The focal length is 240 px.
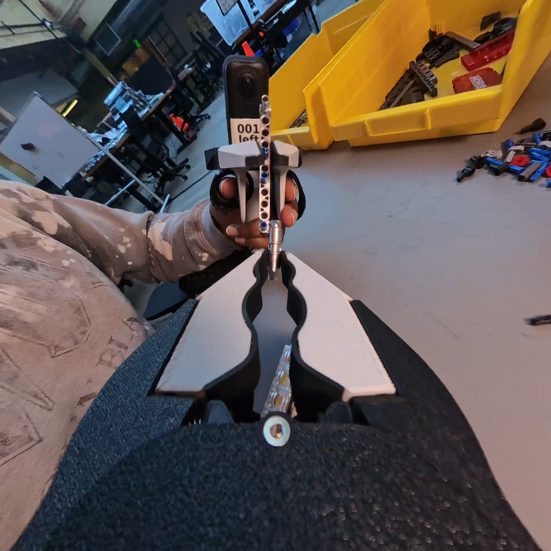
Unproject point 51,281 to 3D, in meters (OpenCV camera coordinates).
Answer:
(-0.247, 0.008, 0.265)

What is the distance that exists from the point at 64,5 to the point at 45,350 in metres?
8.261

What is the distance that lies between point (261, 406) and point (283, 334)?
0.074m

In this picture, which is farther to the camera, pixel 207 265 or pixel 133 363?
pixel 207 265

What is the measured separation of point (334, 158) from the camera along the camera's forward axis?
15.82 inches

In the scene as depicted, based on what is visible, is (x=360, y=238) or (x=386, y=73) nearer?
(x=360, y=238)

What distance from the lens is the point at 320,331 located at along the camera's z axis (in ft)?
0.267

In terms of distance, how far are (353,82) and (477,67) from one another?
0.518 feet

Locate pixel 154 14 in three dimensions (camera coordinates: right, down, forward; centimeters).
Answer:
(-251.8, -544.1, 510.3)

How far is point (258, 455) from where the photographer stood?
48mm

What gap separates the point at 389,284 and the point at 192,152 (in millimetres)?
4803

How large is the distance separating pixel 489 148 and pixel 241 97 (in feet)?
0.857

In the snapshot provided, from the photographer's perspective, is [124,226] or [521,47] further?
[124,226]

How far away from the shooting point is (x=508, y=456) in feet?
0.432

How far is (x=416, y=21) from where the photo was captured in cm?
39.5

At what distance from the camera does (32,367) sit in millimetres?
223

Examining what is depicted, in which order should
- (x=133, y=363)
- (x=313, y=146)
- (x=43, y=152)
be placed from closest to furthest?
(x=133, y=363)
(x=313, y=146)
(x=43, y=152)

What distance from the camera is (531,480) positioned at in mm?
123

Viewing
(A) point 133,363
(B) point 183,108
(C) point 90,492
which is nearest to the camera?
(C) point 90,492

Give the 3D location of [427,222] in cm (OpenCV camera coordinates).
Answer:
(15.3, -5.3, 24.1)

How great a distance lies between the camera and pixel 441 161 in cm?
27.3

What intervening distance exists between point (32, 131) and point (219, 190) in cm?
355.6

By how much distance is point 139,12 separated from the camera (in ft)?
16.593
